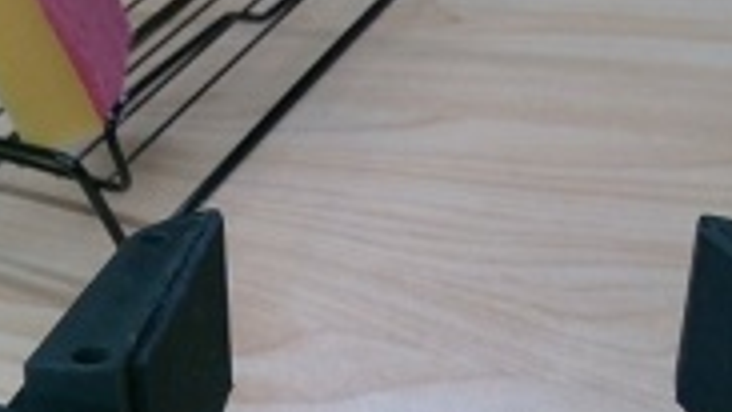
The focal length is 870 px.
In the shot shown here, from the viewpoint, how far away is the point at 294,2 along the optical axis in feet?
1.170

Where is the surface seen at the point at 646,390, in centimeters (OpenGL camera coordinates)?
(6.5, -4.3, -19.8)

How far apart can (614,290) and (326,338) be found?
0.077 m

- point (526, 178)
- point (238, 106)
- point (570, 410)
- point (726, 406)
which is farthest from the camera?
point (238, 106)

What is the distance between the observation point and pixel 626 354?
0.679 ft

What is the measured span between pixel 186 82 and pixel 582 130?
0.169 metres

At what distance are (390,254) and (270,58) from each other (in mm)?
138

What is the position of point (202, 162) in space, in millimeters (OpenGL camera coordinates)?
(-58, 15, -313)

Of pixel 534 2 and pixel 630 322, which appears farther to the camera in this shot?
pixel 534 2

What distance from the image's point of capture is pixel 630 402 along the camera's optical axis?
0.647ft

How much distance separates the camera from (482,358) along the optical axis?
21.7 centimetres

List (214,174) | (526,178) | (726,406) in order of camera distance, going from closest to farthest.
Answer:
1. (726,406)
2. (526,178)
3. (214,174)

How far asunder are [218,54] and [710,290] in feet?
1.007

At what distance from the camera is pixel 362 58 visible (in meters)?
0.341

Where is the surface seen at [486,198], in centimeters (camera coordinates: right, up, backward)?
(3.6, 0.2, -26.2)

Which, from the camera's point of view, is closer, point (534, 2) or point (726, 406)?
point (726, 406)

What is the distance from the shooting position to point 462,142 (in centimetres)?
28.6

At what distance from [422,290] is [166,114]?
15.5 centimetres

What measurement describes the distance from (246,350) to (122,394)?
17.1 cm

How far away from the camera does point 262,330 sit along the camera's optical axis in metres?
0.243

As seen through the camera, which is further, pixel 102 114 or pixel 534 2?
pixel 534 2

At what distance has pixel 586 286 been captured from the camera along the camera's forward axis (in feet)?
0.743

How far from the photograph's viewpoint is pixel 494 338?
0.221 meters
